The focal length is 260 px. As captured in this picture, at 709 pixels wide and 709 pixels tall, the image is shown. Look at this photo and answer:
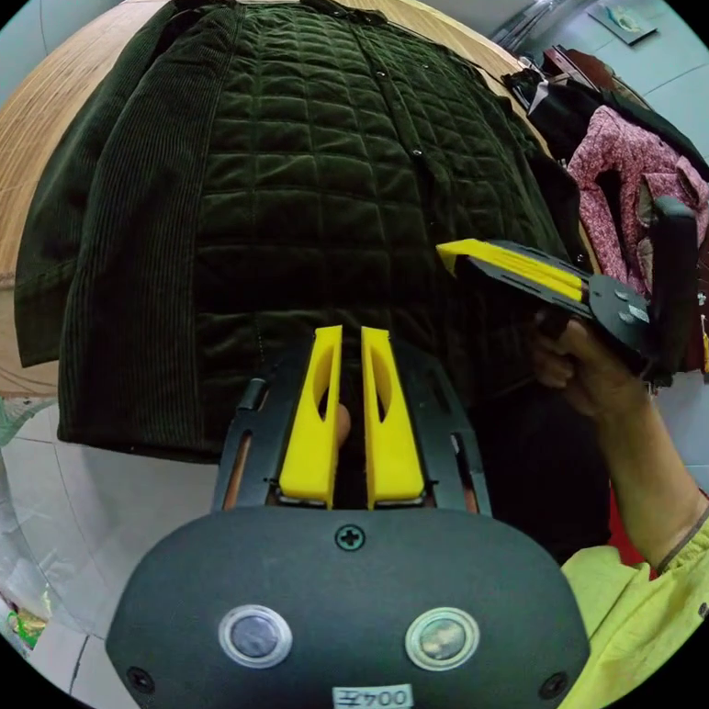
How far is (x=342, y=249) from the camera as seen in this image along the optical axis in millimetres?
182

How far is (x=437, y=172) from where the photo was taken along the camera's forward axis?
0.755 feet

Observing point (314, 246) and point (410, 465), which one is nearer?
point (410, 465)

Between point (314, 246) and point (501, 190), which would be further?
point (501, 190)

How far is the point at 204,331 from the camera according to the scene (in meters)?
0.14

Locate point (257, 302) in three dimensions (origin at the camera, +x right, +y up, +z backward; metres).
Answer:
(-0.062, 0.033, -0.158)

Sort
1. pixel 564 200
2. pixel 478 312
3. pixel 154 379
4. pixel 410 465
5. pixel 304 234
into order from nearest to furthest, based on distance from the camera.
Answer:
pixel 410 465 < pixel 154 379 < pixel 304 234 < pixel 478 312 < pixel 564 200

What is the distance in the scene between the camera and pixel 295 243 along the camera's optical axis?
16.8 cm

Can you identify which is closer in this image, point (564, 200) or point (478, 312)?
point (478, 312)

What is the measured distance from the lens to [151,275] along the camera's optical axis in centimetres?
12.9

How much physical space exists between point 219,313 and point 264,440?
107mm

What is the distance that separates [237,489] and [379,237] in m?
0.19

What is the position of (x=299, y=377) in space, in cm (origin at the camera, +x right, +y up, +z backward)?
(-2.0, -0.8, -9.5)

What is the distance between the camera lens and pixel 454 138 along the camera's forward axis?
0.839 ft

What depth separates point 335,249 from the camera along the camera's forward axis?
180 mm

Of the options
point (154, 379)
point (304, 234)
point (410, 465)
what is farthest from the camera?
point (304, 234)

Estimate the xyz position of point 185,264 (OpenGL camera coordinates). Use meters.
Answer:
(-0.110, 0.057, -0.139)

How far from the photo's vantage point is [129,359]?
12.0 centimetres

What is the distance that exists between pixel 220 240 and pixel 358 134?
0.600ft

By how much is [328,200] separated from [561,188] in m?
0.45

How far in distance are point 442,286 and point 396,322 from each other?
2.37 inches

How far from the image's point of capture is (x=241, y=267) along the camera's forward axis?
153 mm

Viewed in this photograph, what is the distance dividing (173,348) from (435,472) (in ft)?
0.50
